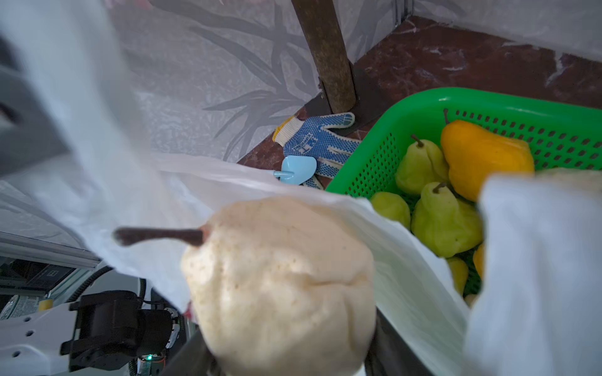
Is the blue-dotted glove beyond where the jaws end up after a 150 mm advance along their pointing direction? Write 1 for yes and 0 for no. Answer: 1
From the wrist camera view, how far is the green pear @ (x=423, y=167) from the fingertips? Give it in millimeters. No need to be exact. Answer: 233 mm.
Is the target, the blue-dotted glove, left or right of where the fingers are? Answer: Right.
